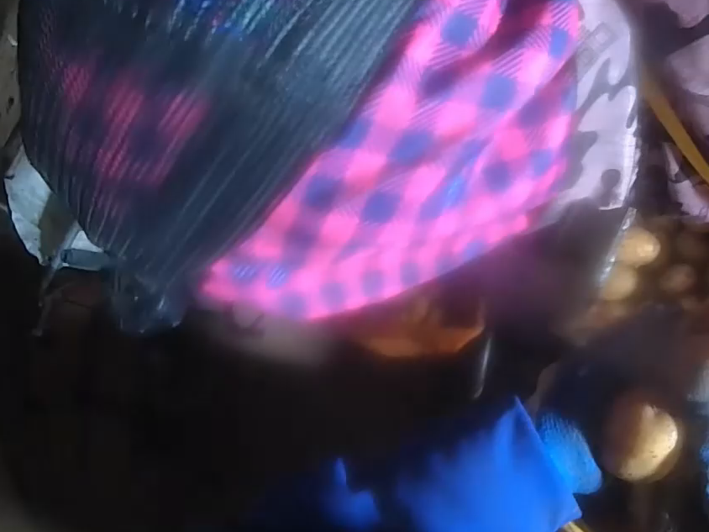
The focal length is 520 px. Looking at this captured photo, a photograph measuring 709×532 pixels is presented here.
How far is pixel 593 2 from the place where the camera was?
0.508 ft

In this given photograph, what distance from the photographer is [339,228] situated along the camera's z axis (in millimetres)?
151

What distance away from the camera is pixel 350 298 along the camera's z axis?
0.707 ft

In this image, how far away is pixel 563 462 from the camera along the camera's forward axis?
0.27m

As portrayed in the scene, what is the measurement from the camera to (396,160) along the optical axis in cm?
13.9

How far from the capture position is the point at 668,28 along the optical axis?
143 millimetres
